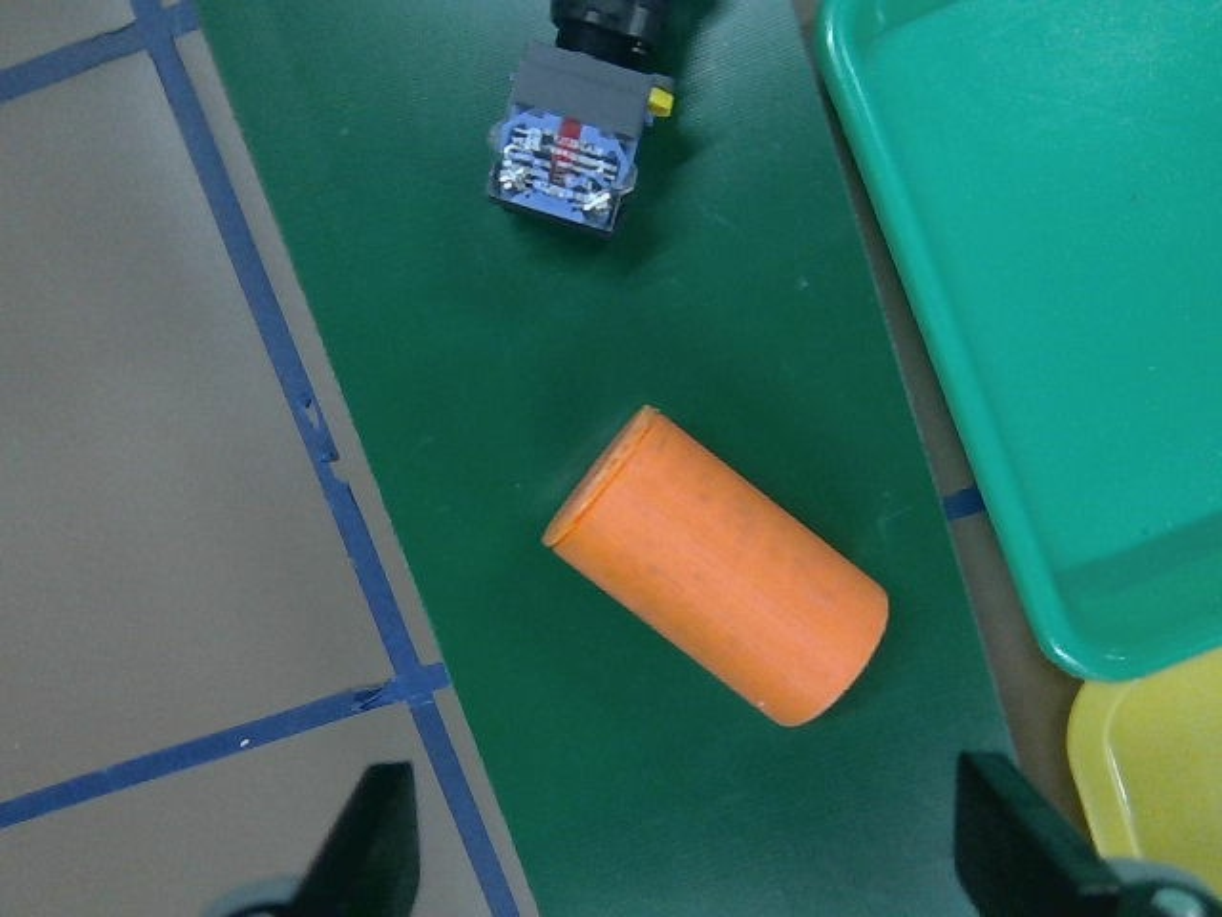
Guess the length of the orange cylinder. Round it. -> approximately 8 cm
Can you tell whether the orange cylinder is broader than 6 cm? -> no
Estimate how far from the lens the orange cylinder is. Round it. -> approximately 22 cm
